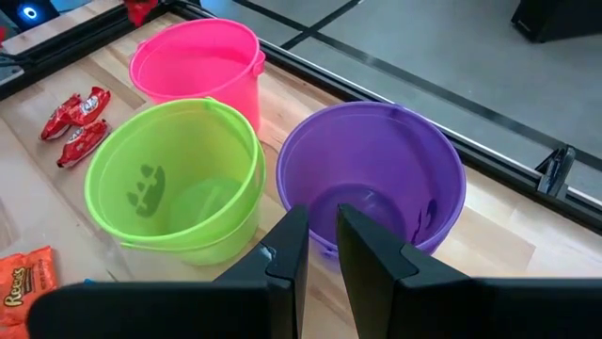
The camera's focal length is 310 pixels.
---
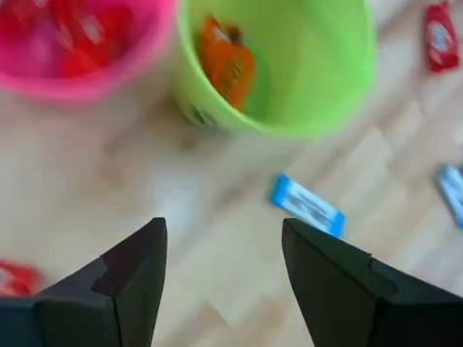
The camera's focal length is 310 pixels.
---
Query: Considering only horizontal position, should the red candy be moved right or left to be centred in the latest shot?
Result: left
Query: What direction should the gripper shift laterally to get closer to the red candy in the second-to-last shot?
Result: left
